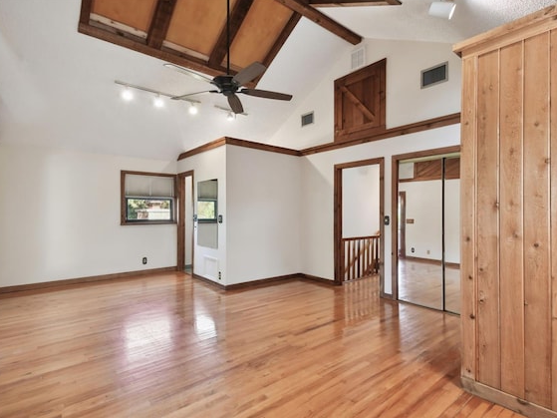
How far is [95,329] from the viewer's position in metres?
3.60

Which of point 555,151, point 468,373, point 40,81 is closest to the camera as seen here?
point 555,151

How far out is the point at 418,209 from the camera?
16.2ft

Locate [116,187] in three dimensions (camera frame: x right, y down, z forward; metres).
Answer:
(-3.18, -0.43, 6.22)

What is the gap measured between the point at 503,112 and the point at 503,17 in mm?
1434

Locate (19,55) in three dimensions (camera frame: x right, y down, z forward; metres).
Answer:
(-3.23, -1.92, 3.98)

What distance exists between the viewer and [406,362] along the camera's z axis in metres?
2.73

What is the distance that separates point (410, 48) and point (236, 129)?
357 cm

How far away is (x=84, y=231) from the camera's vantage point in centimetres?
588

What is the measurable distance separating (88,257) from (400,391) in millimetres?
5756

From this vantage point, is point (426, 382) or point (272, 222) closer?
point (426, 382)

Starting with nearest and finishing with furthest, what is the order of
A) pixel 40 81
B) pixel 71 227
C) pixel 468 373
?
pixel 468 373, pixel 40 81, pixel 71 227

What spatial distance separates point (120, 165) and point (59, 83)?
1978 mm

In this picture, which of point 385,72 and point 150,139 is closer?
point 385,72

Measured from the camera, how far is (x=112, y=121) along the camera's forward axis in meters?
5.41

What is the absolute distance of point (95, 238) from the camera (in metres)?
5.99

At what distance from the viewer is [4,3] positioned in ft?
11.3

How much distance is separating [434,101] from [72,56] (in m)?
4.93

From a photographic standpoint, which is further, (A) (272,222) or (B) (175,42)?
(A) (272,222)

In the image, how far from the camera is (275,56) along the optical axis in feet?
17.5

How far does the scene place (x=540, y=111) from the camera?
6.41 feet

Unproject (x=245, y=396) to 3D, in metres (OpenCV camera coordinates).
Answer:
(-0.24, 1.36, 2.27)

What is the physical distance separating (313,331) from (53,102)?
4962mm
